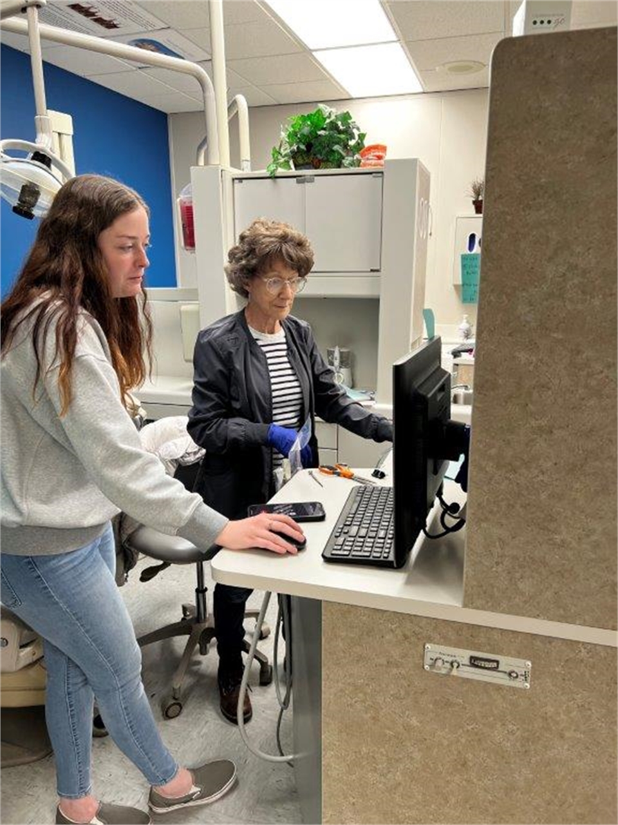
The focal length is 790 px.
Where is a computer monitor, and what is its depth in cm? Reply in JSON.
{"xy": [421, 441], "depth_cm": 129.8}
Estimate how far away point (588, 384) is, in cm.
109.5
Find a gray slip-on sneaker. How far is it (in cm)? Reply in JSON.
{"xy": [201, 788], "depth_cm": 186.0}
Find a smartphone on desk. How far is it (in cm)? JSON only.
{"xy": [291, 510], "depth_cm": 155.3}
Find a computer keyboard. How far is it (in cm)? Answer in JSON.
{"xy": [364, 529], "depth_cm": 145.0}
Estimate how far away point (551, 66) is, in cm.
102.6
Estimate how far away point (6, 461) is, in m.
1.437
